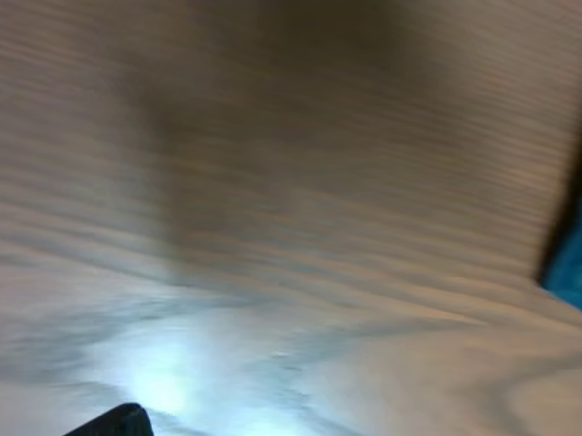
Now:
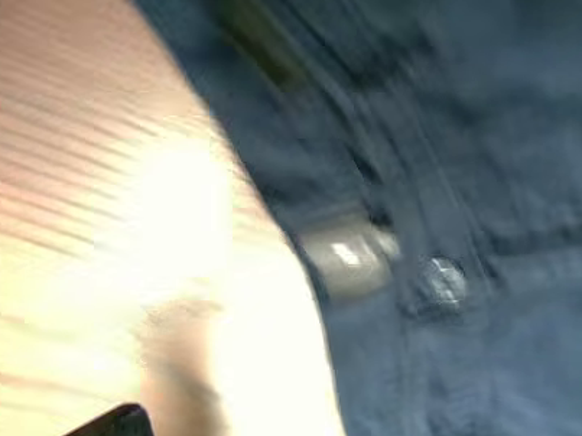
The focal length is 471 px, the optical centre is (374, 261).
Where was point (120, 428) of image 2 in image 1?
on the gripper
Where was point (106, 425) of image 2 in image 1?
on the gripper
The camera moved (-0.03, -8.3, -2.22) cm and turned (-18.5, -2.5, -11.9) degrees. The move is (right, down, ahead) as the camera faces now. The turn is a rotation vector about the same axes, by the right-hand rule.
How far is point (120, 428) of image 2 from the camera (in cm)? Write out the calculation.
In image 1: it moves with the camera, so can't triangulate
Depth ≈ 8.5 cm
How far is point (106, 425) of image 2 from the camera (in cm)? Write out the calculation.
In image 1: it moves with the camera, so can't triangulate
Depth ≈ 8.1 cm
